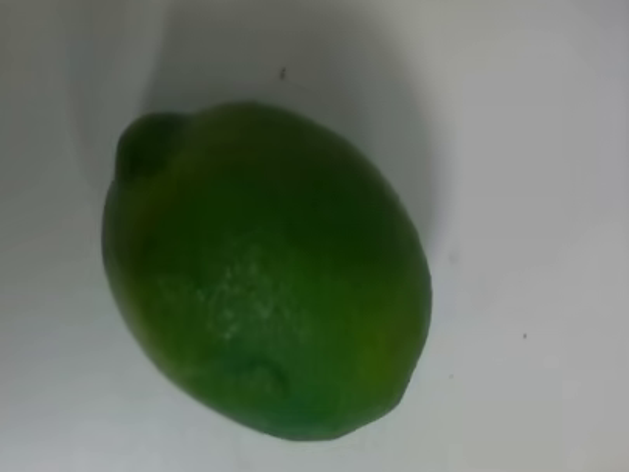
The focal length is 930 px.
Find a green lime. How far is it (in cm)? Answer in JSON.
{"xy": [269, 274], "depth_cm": 16.1}
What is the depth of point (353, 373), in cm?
17.3
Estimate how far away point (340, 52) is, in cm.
22.0
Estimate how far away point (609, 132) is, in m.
0.208
